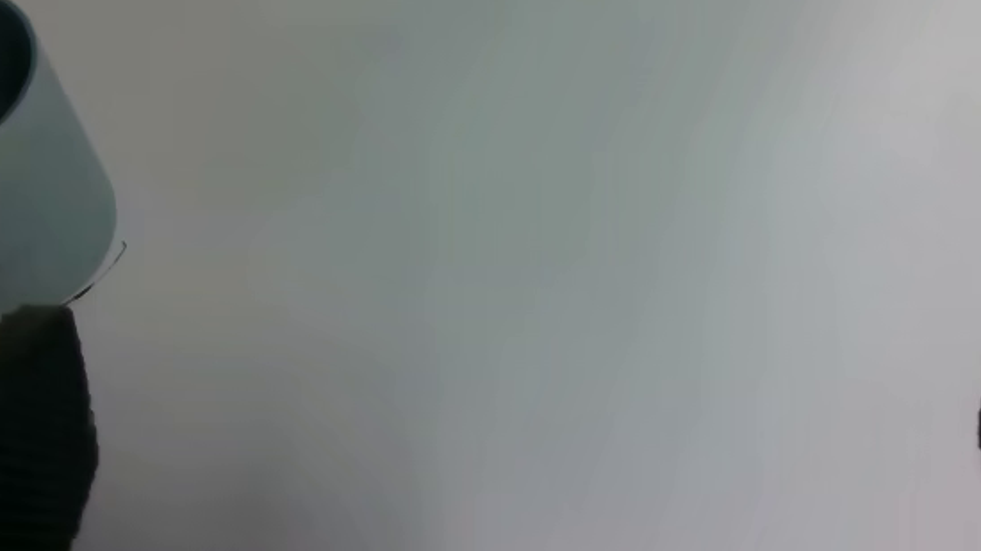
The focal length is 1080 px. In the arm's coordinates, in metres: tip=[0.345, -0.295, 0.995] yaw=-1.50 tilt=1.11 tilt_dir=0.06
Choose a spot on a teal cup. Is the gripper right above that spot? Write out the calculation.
Teal cup: at (9, 168)
Where the gripper would land: below the picture
Gap right in the picture ≈ -0.112 m
Gap up in the picture ≈ 0.101 m
Picture right, in the arm's axes = (cos(yaw), sin(yaw)) = (cos(-1.50), sin(-1.50)) = (0.071, -0.997)
Picture up, in the arm's axes = (-sin(yaw), cos(yaw)) = (0.997, 0.071)
Move = gap right * picture right + gap up * picture up = -0.112 * (0.071, -0.997) + 0.101 * (0.997, 0.071) = (0.093, 0.119) m
Goal = tip + move = (0.345, -0.295) + (0.093, 0.119) = (0.438, -0.176) m
Length of the move = sqrt(0.093^2 + 0.119^2) = 0.151 m
Lined up (within 0.02 m)? 0.151 >= 0.02, so no
